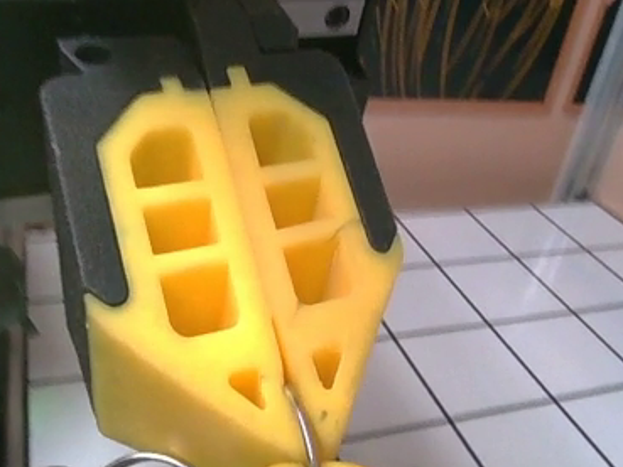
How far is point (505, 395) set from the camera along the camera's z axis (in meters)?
0.538

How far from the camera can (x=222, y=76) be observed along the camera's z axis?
11.1 cm

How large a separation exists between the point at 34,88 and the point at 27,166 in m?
0.020

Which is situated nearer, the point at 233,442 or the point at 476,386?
the point at 233,442

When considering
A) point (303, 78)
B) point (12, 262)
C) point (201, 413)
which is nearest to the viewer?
point (201, 413)

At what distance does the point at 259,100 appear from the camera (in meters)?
0.111

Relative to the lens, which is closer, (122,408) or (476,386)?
(122,408)

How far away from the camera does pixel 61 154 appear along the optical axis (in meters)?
0.097

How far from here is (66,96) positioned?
0.101m

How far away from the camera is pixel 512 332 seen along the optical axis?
0.612 meters

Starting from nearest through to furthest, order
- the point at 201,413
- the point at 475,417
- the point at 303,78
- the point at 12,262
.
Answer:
the point at 201,413 < the point at 303,78 < the point at 12,262 < the point at 475,417

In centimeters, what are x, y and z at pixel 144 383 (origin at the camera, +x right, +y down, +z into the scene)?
(-2.3, 2.1, 9.2)

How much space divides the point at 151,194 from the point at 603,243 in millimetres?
784

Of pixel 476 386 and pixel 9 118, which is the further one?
pixel 476 386

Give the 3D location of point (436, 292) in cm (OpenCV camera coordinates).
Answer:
(12.2, 5.8, 65.3)

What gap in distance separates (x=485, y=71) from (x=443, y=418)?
0.471 metres

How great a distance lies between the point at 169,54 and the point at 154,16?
0.013 metres

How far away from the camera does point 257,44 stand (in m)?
0.117

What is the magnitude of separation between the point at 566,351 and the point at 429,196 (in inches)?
12.58

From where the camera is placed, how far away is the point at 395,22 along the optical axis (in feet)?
2.441

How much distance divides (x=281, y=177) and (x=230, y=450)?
0.043 m

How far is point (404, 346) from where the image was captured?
57.4 centimetres

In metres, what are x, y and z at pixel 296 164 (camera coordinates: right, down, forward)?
(-0.003, -0.011, 0.109)
